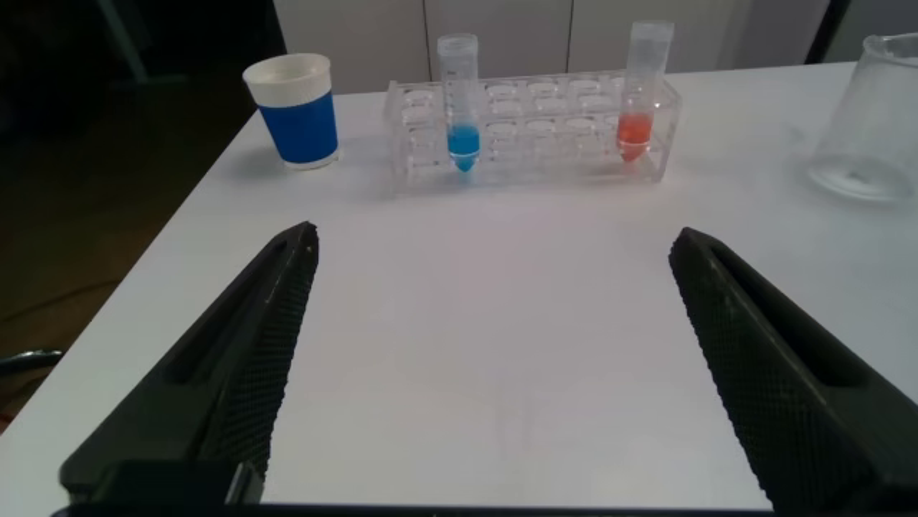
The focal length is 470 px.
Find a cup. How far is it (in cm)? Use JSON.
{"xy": [294, 122], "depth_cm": 42.4}
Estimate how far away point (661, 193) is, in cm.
39.3
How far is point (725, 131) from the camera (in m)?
0.464
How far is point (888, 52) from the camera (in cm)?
34.4
